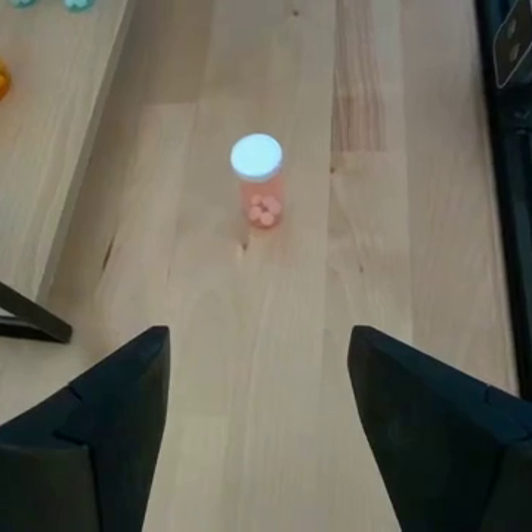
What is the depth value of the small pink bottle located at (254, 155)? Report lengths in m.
Approx. 0.246 meters

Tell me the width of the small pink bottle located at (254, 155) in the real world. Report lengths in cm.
Approx. 2.3 centimeters

